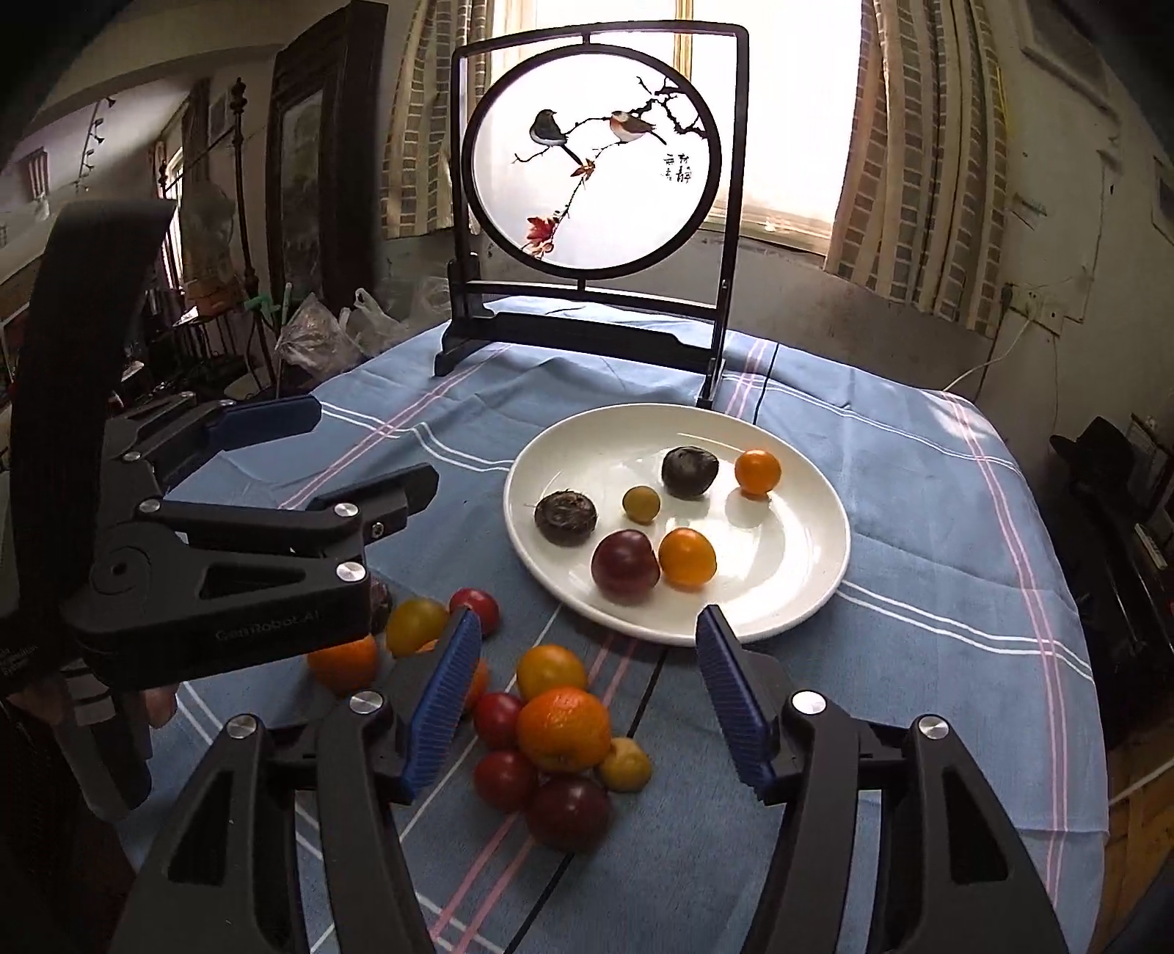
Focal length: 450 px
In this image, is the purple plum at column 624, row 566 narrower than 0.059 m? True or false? True.
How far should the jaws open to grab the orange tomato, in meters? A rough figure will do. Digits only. 0.04
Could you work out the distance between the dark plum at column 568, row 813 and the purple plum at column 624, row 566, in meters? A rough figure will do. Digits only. 0.14
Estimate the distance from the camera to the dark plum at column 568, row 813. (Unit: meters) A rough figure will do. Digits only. 0.15
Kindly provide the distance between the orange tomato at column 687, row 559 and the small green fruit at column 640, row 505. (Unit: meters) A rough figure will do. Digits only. 0.07
